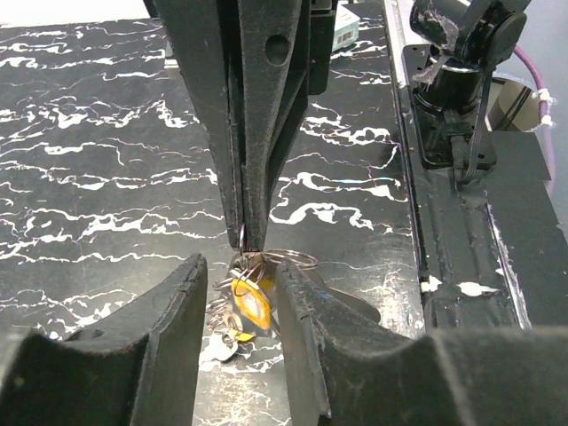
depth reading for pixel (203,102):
5.2 in
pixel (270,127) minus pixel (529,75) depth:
-13.5 in
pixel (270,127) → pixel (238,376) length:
9.2 in
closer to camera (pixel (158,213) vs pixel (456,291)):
Pixel (456,291)
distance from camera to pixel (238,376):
11.9 in
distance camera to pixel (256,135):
5.3 in
